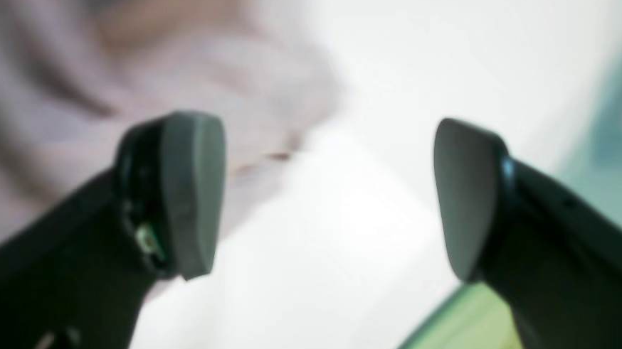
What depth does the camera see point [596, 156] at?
approx. 538 millimeters
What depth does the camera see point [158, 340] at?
approx. 240 millimeters
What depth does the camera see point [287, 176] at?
approx. 247 millimeters
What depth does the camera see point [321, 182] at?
approx. 264 millimeters
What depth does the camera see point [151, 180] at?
approx. 77 millimeters
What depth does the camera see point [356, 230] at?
approx. 305 millimeters
